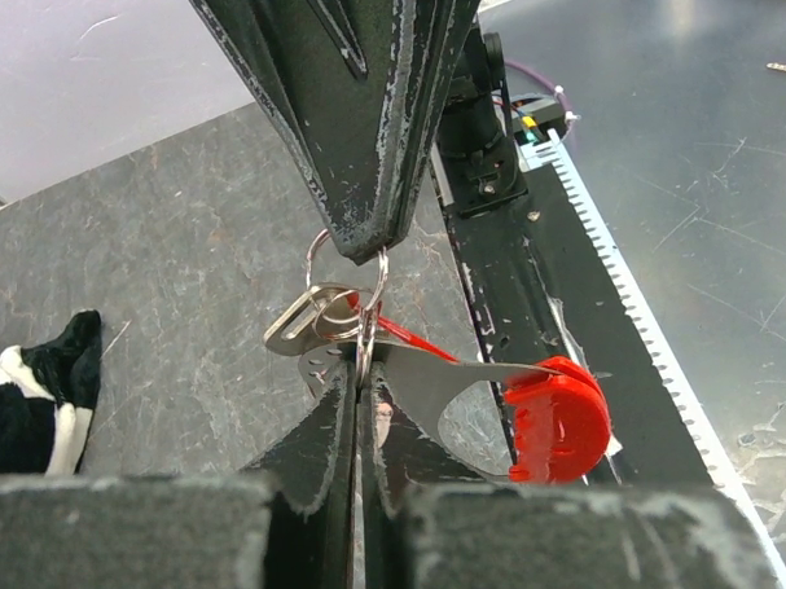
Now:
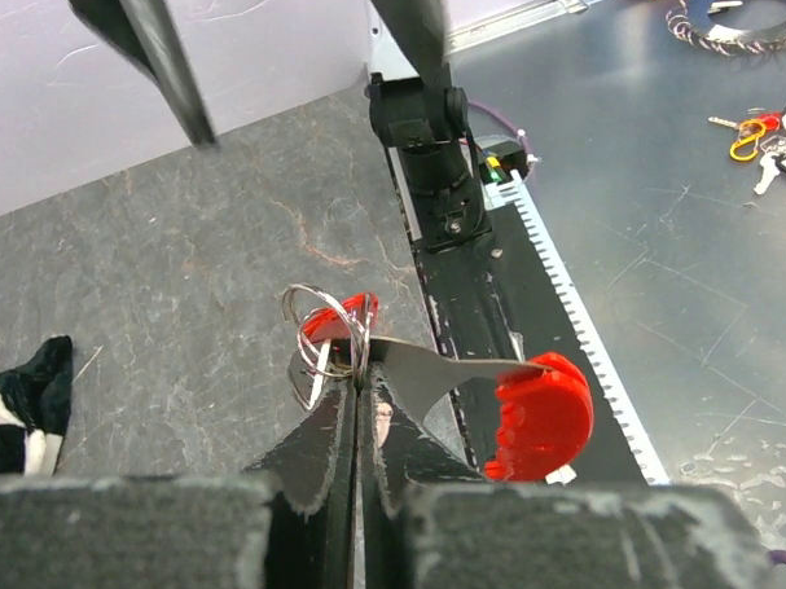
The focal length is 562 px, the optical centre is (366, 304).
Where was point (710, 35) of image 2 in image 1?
out of view
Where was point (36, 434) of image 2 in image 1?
[66, 407]
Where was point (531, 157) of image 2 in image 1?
[570, 114]
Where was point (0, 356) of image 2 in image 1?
[32, 332]
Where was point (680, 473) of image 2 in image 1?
[738, 445]
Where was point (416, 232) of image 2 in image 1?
[447, 197]
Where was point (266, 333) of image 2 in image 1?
[293, 304]
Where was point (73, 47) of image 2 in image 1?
[94, 19]
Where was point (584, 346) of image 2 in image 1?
[630, 311]
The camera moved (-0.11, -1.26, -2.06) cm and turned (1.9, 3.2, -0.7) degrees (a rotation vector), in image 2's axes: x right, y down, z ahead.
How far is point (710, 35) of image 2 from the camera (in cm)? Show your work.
In image 1: out of view, so can't triangulate
Depth by eye ≈ 63.0 cm
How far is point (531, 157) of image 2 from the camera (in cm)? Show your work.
In image 1: (570, 114)
Lens distortion: small
With the camera's turn undone = (570, 114) rotated by (-1.9, -3.2, 0.7) degrees = (535, 140)
Shift in y = 140 − 157 = -17 px
Pixels from centre = 140 − 304 = -164 px
Depth = (focal length × move down − pixels from centre × move ahead) / shift = (562 × (-1.26) − (-164) × (-2.06)) / (-17) = (-708.12 − 337.84) / (-17) = -1045.96 / (-17) = 61.5 cm
